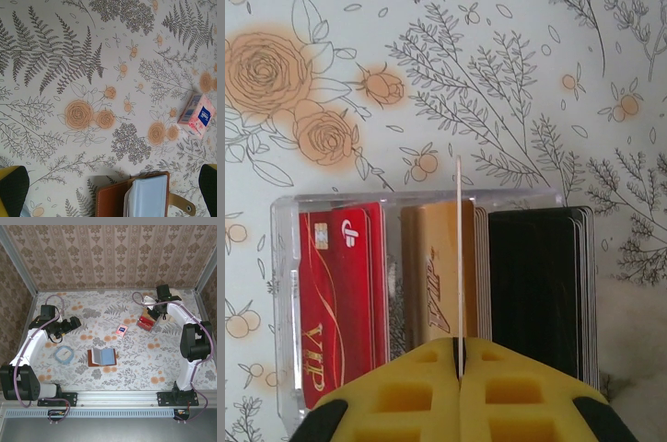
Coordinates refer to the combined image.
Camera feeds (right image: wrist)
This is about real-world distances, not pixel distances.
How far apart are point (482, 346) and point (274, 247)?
129 mm

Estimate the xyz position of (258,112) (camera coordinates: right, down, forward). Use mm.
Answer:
(-90, -52, 173)

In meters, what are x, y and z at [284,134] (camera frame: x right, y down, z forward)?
(-0.079, -0.042, 0.176)

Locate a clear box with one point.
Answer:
(424, 194)

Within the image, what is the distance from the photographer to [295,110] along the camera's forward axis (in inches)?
6.96

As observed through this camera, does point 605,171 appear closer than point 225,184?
No

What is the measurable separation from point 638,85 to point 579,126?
1.99 inches

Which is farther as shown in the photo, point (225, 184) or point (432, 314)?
point (225, 184)

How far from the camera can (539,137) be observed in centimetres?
20.4

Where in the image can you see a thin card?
[459, 248]

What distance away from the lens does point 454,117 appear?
19.4 centimetres

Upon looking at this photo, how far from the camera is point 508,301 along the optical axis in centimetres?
14.3

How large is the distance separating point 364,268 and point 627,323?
0.128 metres

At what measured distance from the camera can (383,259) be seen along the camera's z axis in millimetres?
130

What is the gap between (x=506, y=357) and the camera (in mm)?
79

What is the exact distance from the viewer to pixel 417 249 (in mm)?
153

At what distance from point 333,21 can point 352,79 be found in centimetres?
3.0

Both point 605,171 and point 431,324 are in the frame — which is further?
point 605,171

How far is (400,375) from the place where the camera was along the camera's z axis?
72mm
